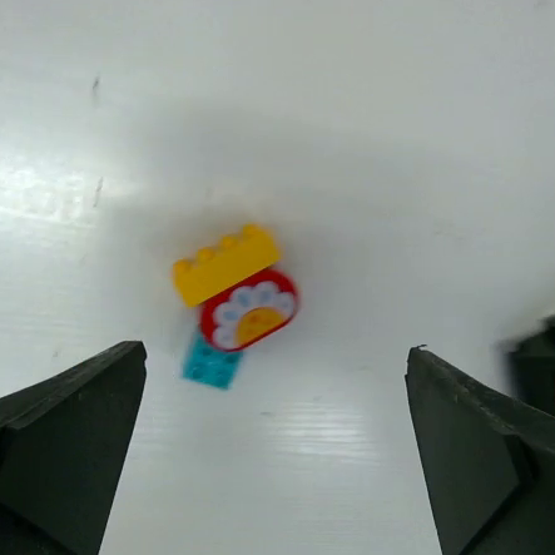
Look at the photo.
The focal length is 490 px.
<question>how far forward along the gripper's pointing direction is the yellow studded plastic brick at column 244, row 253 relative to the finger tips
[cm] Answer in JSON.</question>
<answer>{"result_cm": 11.9}</answer>
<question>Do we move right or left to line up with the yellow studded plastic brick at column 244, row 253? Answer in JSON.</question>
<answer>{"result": "left"}</answer>
